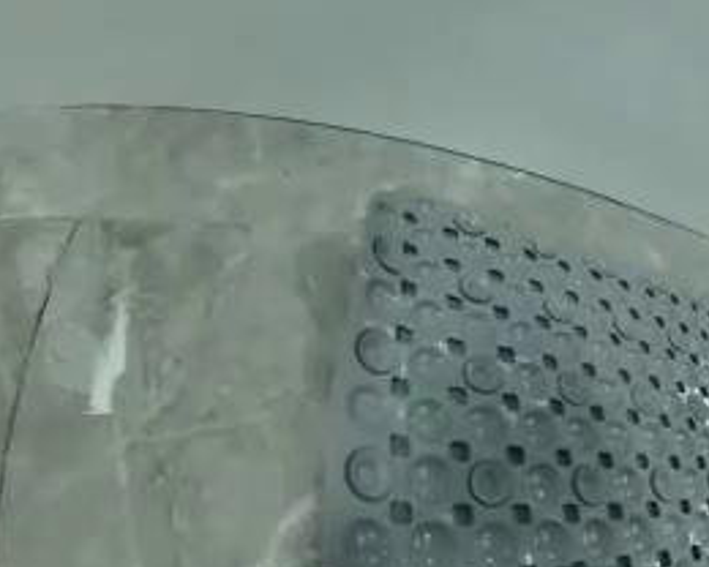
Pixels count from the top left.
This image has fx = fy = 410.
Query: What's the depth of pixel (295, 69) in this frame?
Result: About 284 millimeters
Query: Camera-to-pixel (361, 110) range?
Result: About 303 millimeters
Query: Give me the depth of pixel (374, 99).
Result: About 302 millimeters
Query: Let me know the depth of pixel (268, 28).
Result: About 270 millimeters
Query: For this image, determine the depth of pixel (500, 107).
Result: About 309 millimeters
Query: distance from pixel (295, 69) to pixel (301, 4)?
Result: About 43 millimeters
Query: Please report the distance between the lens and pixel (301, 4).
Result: About 261 millimeters
